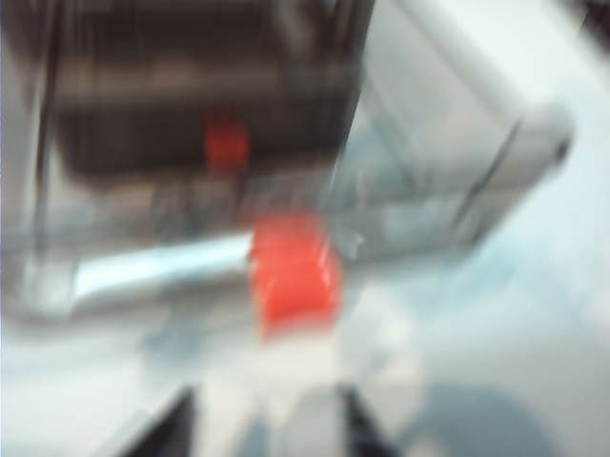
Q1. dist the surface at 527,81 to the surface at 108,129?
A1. 271 millimeters.

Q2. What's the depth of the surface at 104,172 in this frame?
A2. 196 millimeters.

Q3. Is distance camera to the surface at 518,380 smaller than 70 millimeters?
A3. No.

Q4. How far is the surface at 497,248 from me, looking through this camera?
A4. 200 millimeters.

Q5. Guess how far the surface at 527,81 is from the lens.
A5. 303 millimeters.

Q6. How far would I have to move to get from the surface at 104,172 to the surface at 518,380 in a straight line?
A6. 191 millimeters.

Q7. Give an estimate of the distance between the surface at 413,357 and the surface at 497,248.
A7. 73 millimeters.

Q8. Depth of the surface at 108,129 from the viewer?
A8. 184 millimeters.

